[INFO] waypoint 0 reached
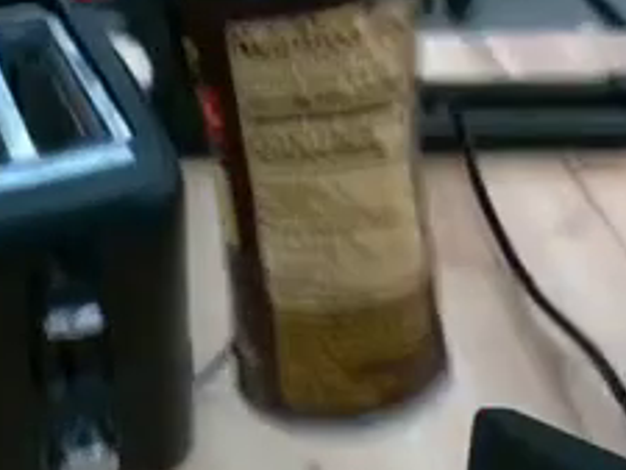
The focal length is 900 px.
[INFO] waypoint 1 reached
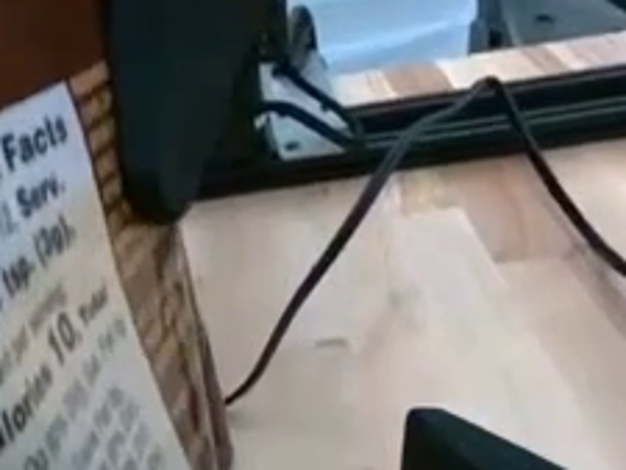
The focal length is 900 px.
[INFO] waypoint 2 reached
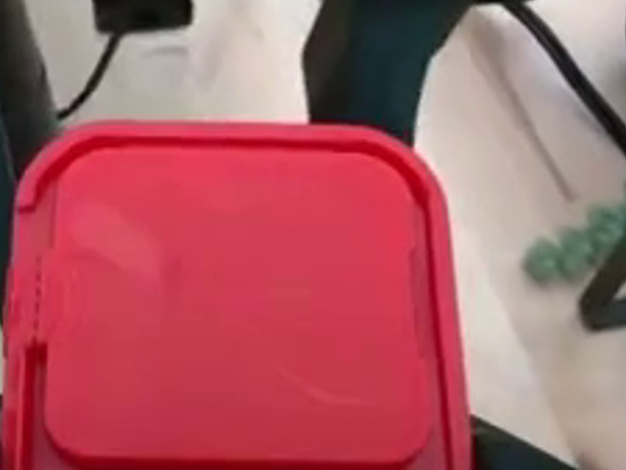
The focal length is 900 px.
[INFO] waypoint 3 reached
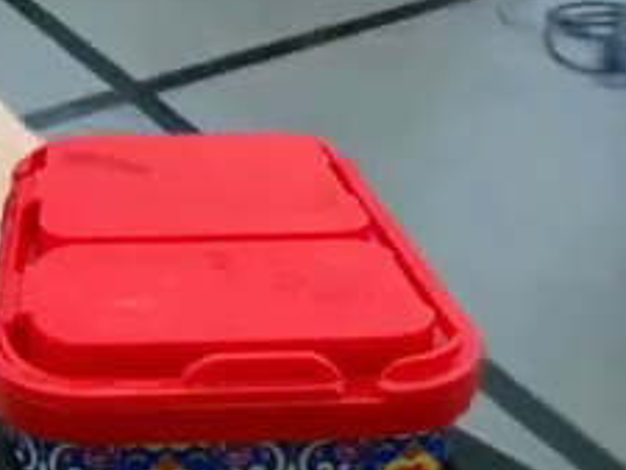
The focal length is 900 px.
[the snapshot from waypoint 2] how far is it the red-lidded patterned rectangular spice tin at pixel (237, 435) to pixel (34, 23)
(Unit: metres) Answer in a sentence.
The red-lidded patterned rectangular spice tin at pixel (237, 435) and pixel (34, 23) are 0.387 m apart.

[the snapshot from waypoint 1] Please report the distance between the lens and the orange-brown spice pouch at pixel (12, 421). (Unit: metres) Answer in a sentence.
The camera sees the orange-brown spice pouch at pixel (12, 421) at a depth of 0.065 m.

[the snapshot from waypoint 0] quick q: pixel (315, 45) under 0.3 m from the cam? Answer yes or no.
Yes.

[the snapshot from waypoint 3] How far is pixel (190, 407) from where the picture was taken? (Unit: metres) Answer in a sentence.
Measured from the camera, pixel (190, 407) is 0.074 m away.

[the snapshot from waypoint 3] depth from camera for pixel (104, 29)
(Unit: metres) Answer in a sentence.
From where the picture was taken, pixel (104, 29) is about 2.307 m away.

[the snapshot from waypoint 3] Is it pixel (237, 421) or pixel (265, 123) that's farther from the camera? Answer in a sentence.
As for pixel (237, 421) and pixel (265, 123), the farther away is pixel (265, 123).

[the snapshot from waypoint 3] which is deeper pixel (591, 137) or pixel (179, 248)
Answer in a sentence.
Ranking pixel (591, 137) and pixel (179, 248) by depth, the farther comes out as pixel (591, 137).

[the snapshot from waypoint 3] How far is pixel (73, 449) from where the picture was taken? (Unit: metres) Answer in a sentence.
Looking through the camera, pixel (73, 449) is about 0.073 m away.

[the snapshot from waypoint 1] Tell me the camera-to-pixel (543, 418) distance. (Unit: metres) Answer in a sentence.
The z-distance from the camera to pixel (543, 418) is 0.404 m.

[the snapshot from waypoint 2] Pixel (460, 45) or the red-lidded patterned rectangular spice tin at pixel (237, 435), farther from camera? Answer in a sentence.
Between pixel (460, 45) and the red-lidded patterned rectangular spice tin at pixel (237, 435), the greater distance from the camera belongs to pixel (460, 45).

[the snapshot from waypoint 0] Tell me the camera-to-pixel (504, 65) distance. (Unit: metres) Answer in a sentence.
Measured from the camera, pixel (504, 65) is 0.773 m away.

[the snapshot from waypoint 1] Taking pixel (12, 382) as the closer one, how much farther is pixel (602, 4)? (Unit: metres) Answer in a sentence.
From the camera, pixel (602, 4) is more distant than pixel (12, 382) by 3.064 m.

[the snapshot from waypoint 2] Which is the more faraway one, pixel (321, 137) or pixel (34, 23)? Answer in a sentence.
From the camera's viewpoint, the farther of pixel (321, 137) and pixel (34, 23) is pixel (34, 23).

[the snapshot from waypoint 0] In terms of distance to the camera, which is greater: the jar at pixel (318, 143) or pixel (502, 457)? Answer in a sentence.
Comparing the jar at pixel (318, 143) with pixel (502, 457), the object at greater depth is the jar at pixel (318, 143).

